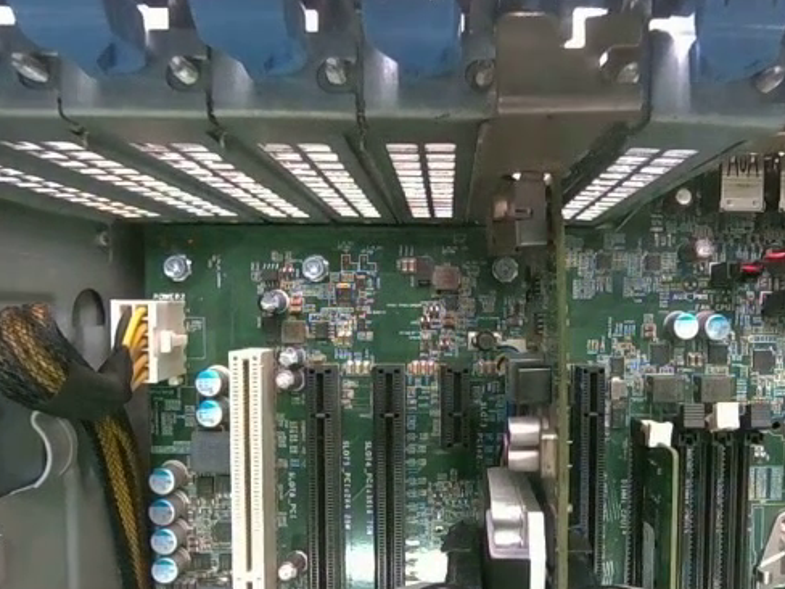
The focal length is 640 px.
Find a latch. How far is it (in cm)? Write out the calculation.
Pixel: (406, 16)
Edge pixels: (363, 13), (458, 5)
Apparent span = sqrt((458 - 363)^2 + (13 - 5)^2) = 95 px
Actual span: about 1.2 cm
Distance from the camera = focal length * actual span / apparent span = 640 * 1.2 / 95 = 8.1 cm
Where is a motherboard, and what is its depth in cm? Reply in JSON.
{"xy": [402, 314], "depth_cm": 20.1}
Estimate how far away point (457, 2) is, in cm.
8.2
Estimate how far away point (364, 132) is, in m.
0.098
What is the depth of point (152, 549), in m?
0.197
